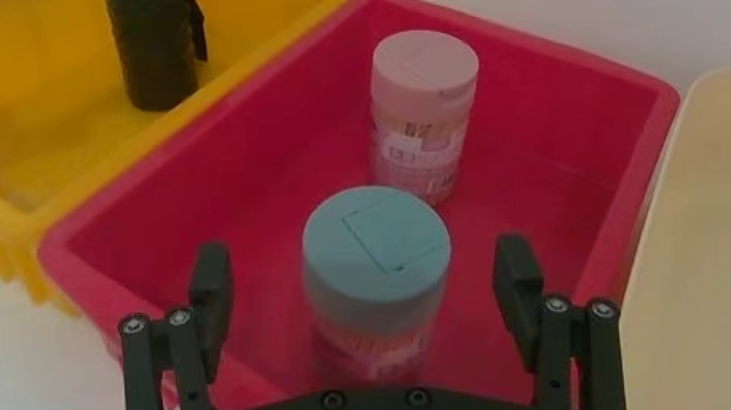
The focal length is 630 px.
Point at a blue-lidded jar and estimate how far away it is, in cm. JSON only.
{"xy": [374, 281], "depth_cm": 19.8}
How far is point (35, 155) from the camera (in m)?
0.36
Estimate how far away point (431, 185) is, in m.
0.32
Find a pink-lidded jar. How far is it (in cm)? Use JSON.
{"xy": [425, 115], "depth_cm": 28.6}
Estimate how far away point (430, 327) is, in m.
0.22
